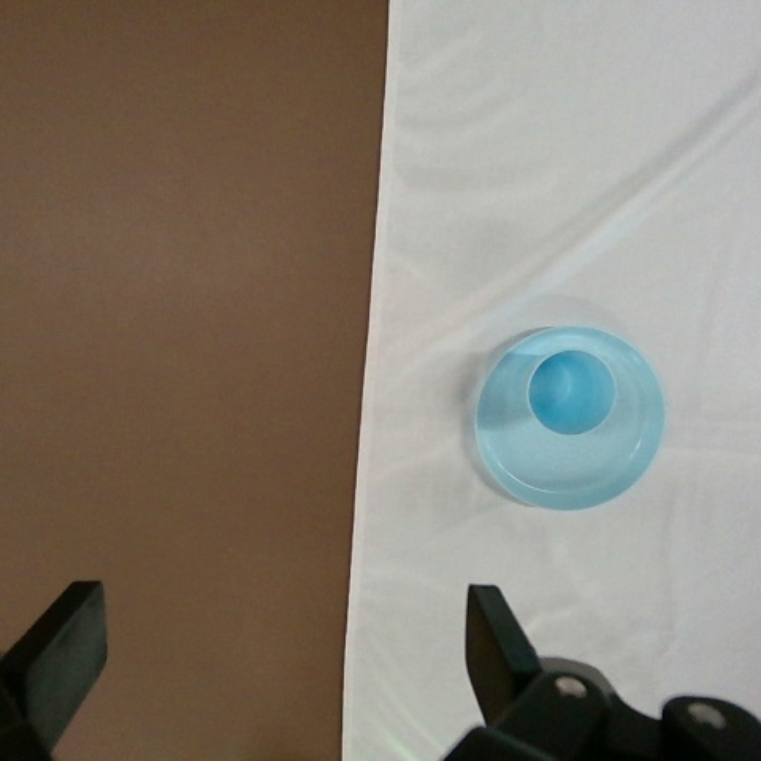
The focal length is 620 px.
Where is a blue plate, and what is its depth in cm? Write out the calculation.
Pixel: (569, 405)
Edges: (476, 418), (663, 418)
Size in pixels = 663 - 476 = 187 px
True size ≈ 18.4 cm
Distance = focal length * true size / size in pixels = 620 * 18.4 / 187 = 61.0 cm
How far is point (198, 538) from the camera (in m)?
0.646
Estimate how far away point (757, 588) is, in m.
0.624
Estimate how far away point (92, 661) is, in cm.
14.4
